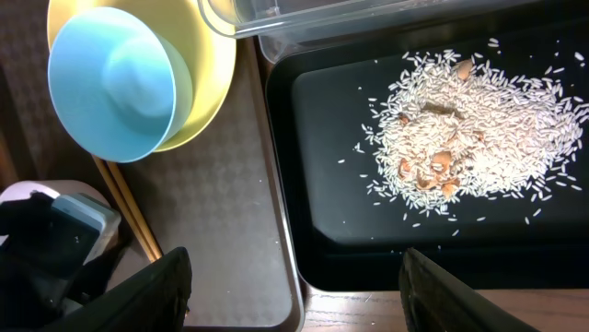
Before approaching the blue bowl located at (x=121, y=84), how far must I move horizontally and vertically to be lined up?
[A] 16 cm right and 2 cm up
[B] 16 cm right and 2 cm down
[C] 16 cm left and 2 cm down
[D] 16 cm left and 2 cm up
D
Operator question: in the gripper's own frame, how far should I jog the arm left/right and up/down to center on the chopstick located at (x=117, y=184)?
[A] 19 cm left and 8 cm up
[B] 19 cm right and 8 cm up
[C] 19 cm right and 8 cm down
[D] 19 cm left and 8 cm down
D
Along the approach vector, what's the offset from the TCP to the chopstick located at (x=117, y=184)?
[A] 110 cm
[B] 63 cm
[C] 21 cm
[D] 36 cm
C
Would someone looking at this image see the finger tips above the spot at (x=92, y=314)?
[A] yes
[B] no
A
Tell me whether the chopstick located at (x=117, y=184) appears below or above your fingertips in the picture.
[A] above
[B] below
A
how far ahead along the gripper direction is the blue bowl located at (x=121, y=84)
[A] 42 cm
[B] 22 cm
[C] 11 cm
B
